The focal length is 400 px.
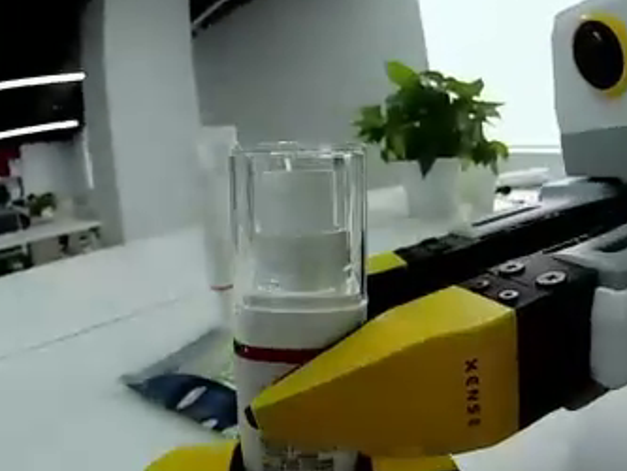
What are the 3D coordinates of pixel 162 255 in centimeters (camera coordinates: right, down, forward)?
(-28.0, 3.6, 70.6)

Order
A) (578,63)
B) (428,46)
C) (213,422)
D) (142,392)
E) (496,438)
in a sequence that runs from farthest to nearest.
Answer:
(428,46)
(142,392)
(213,422)
(578,63)
(496,438)

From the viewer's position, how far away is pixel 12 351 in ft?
1.015

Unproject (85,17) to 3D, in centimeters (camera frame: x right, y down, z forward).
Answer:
(-178.9, -178.2, 246.5)

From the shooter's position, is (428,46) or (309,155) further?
(428,46)

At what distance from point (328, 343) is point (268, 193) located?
0.033 metres

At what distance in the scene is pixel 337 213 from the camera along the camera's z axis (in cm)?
8.0

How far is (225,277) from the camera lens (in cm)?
36.5

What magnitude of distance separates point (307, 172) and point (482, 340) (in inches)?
1.76

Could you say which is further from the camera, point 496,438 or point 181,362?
point 181,362

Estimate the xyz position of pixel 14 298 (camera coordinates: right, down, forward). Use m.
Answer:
(-0.489, 0.099, 0.512)

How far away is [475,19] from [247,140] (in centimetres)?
206.4

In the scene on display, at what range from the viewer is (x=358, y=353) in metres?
0.069

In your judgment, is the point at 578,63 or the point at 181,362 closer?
the point at 578,63

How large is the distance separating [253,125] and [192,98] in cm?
55.6

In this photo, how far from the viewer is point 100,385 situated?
24.9 centimetres

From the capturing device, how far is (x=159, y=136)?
2743 mm

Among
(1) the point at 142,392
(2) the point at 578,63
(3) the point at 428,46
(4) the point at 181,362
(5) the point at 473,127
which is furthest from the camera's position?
(3) the point at 428,46

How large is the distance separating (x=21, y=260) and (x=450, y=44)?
12.014 ft

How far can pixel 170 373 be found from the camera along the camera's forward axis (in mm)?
257

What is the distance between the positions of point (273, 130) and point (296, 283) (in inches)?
122.94

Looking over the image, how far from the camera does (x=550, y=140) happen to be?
182.3 cm

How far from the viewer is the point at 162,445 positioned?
7.25 inches
